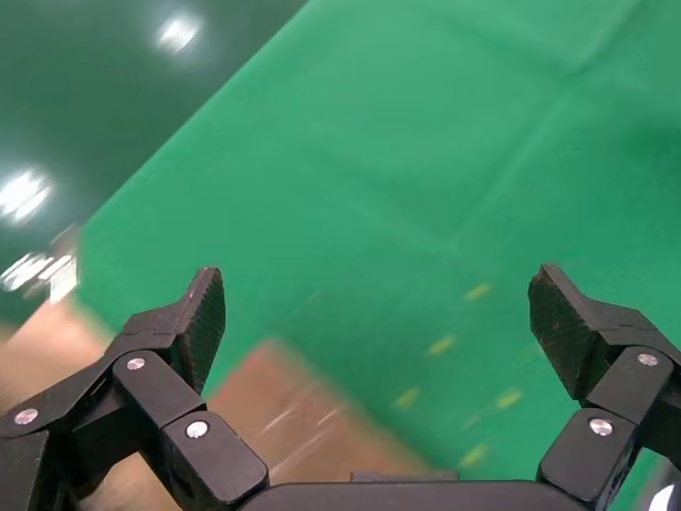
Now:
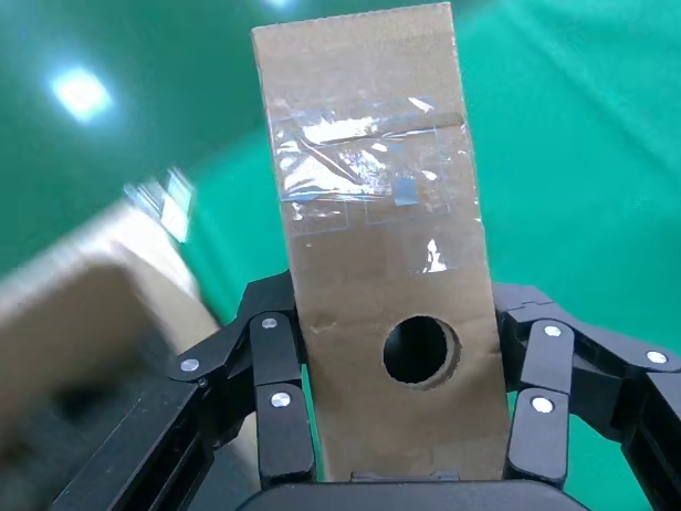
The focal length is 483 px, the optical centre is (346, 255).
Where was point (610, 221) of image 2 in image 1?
[532, 151]
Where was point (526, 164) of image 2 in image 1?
[426, 122]
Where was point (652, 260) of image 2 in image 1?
[589, 176]
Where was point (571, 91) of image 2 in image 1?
[448, 36]
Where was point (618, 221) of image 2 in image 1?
[540, 148]
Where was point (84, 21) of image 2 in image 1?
out of view
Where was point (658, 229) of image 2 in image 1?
[583, 143]
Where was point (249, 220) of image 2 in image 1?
[151, 275]
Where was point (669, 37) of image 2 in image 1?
out of view
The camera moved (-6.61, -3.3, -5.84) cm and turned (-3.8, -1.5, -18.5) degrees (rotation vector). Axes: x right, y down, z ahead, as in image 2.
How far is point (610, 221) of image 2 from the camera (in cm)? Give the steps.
In image 1: (532, 151)
Lens distortion: small
Without the rotation = (532, 151) rotated by (3.8, 1.5, 18.5) degrees = (578, 185)
Parallax in y = 185 - 221 = -36 px
Pixels from centre = 185 - 255 = -70 px
Depth = (focal length * move down - pixels from centre * move ahead) / parallax = (483 * (-3.3) - (-70) * (-5.84)) / (-36) = (-1593.9 - 408.8) / (-36) = -2002.7 / (-36) = 55.6 cm
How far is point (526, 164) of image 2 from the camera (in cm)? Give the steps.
In image 1: (426, 122)
Lens distortion: small
Without the rotation = (426, 122) rotated by (3.8, 1.5, 18.5) degrees = (485, 122)
Parallax in y = 122 - 164 = -42 px
Pixels from centre = 122 - 255 = -133 px
Depth = (focal length * move down - pixels from centre * move ahead) / parallax = (483 * (-3.3) - (-133) * (-5.84)) / (-42) = (-1593.9 - 776.72) / (-42) = -2370.62 / (-42) = 56.4 cm
